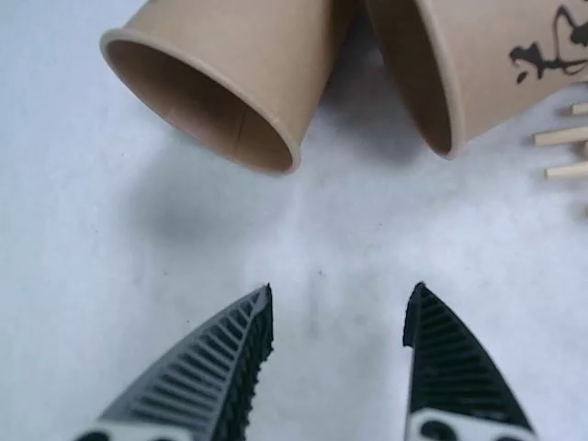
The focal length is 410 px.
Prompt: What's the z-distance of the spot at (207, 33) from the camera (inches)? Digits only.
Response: 4

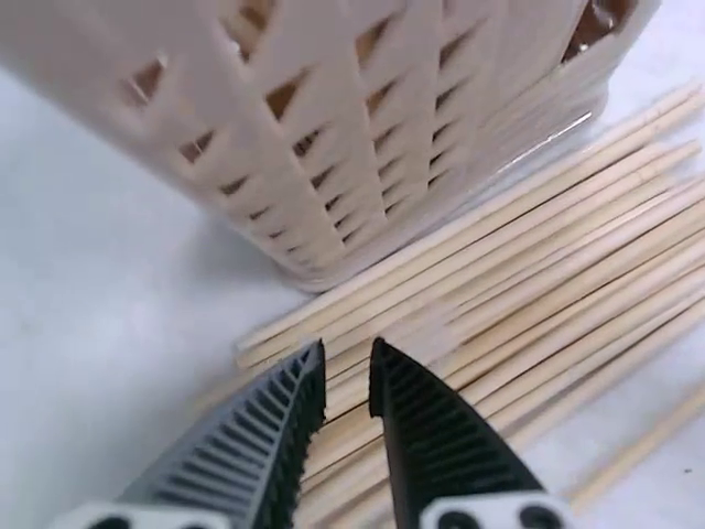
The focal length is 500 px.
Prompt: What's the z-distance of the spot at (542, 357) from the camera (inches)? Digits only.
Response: 7

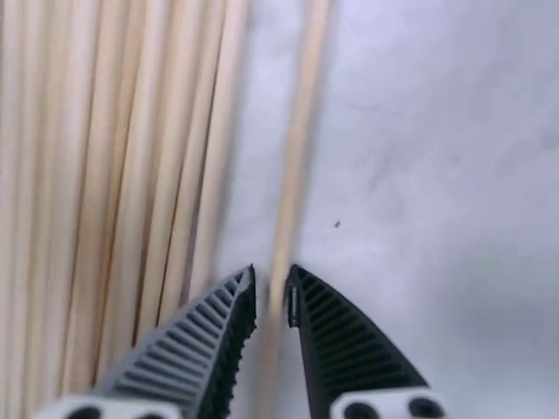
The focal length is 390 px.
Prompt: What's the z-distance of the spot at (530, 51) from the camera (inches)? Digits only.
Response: 4

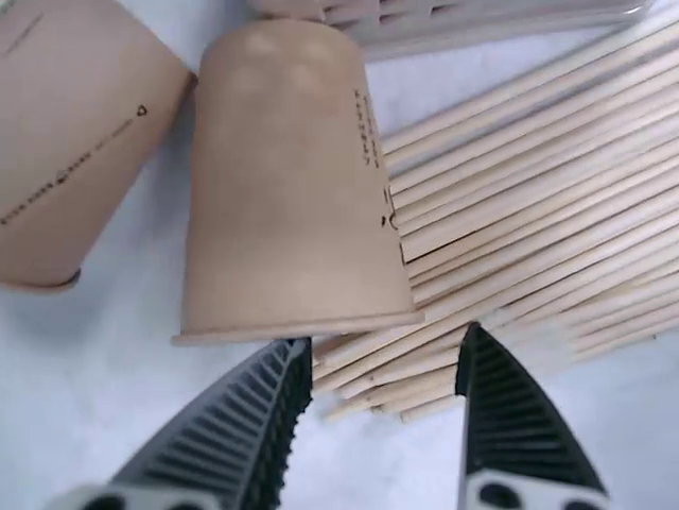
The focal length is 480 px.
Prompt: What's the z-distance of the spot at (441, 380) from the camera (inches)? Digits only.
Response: 8

